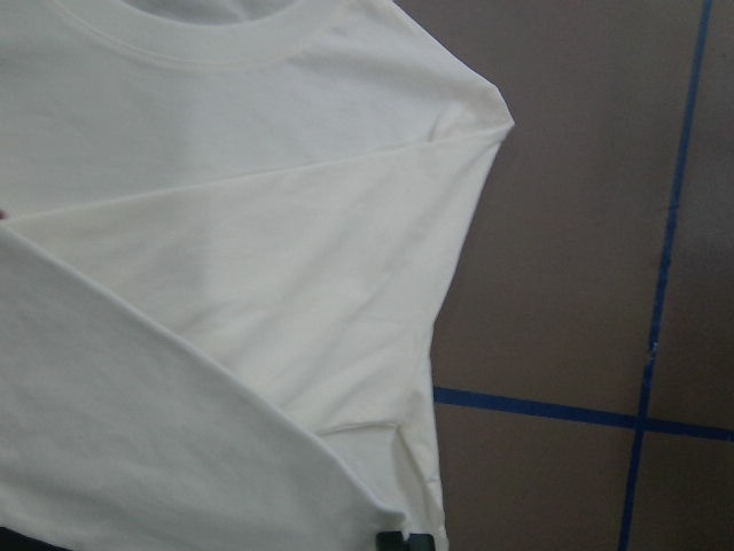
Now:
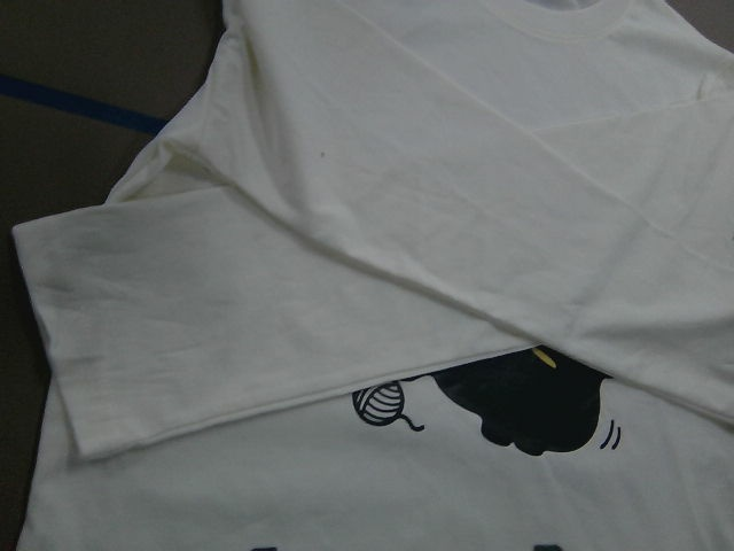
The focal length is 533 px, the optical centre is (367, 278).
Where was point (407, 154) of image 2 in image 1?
out of view
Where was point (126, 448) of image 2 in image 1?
out of view
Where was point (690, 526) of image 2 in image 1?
out of view
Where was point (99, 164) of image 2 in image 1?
out of view
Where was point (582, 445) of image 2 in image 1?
out of view
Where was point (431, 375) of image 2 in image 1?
out of view
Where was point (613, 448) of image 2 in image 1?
out of view
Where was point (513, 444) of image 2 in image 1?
out of view
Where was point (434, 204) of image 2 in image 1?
out of view
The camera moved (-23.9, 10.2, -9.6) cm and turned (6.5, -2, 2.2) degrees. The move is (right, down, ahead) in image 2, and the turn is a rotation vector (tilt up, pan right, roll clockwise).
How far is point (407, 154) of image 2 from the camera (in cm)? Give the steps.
In image 1: out of view, so can't triangulate
Depth by eye ≈ 33.1 cm
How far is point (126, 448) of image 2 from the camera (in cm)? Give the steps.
In image 1: out of view, so can't triangulate
Depth by eye ≈ 25.2 cm
